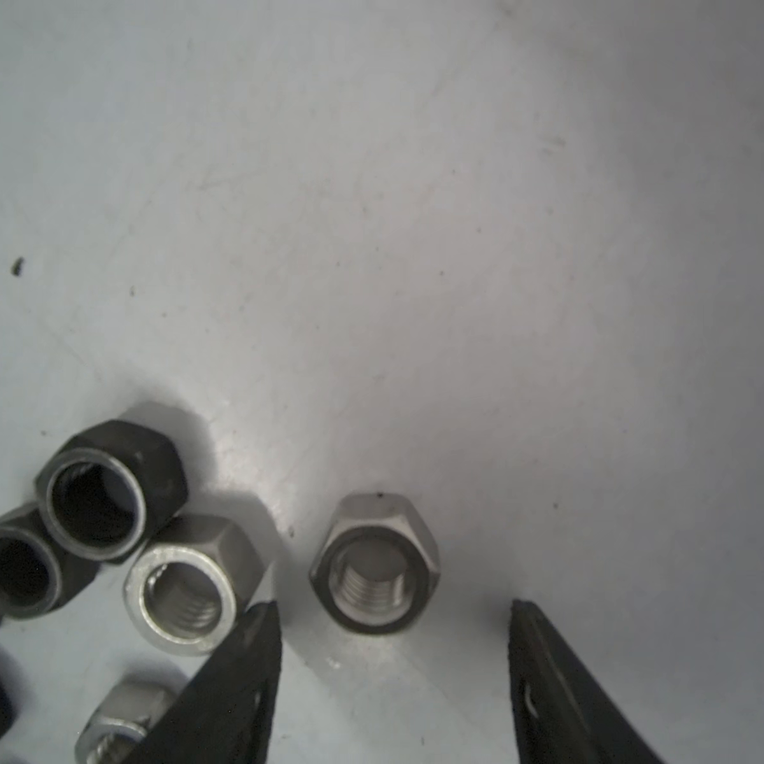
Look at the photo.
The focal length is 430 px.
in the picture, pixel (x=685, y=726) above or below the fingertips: Below
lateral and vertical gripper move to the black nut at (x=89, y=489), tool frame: Left: 6.6 centimeters, up: 2.8 centimeters
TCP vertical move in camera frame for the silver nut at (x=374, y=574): Up
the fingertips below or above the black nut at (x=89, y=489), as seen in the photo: Below
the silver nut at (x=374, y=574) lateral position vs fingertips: Left: 0.6 centimeters
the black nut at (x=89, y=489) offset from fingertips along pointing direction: 0.9 centimeters
